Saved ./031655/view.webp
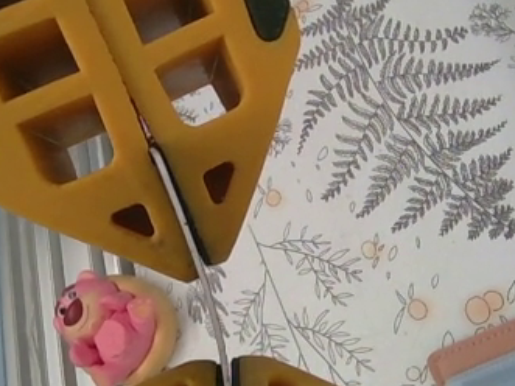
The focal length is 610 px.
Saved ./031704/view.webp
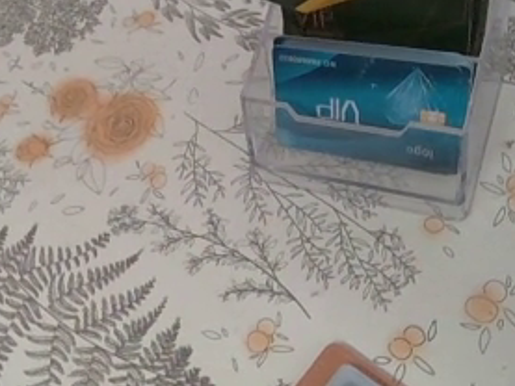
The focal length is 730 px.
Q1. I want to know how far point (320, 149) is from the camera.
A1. I'd estimate 34.2 centimetres.

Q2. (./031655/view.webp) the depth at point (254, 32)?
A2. Roughly 8.3 centimetres from the viewpoint.

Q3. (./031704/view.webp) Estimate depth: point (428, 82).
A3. Roughly 31.7 centimetres from the viewpoint.

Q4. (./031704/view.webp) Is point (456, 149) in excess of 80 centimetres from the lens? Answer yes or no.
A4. no

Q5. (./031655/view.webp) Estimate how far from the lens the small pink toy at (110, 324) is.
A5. Maybe 29.7 centimetres.

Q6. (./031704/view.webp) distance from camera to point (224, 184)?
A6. 37.5 centimetres.

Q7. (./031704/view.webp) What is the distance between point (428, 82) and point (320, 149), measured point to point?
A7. I'd say 5.7 centimetres.

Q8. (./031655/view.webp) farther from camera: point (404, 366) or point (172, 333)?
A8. Point (172, 333) is further away.

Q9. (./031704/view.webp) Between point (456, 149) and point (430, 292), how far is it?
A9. ~6.2 centimetres

